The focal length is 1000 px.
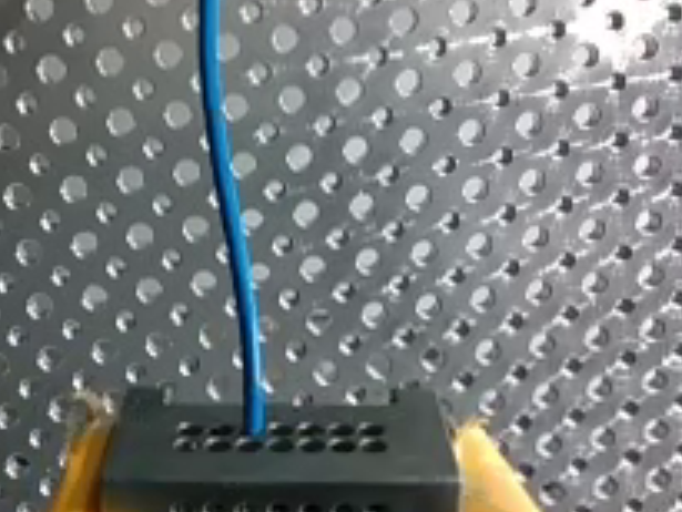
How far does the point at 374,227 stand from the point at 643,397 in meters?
0.12

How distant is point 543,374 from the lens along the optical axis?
0.38 meters

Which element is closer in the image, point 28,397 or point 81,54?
point 81,54

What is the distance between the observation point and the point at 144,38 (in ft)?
1.11

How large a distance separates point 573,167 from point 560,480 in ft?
0.39

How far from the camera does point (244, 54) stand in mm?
343

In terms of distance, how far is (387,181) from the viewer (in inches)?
14.11

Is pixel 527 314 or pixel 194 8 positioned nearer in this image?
pixel 194 8

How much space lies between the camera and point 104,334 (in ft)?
1.18

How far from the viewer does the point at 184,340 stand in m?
0.36

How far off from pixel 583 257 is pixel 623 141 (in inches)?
1.68

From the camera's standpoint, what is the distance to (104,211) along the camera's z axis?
35.3cm

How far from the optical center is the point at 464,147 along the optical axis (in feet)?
1.17

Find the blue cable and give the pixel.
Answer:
(227,197)

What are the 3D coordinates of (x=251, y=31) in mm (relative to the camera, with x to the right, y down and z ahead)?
(-30, -75, 342)

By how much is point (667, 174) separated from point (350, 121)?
0.11m

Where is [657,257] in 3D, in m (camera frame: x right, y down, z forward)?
(0.113, 0.001, 0.373)

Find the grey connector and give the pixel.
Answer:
(284,470)
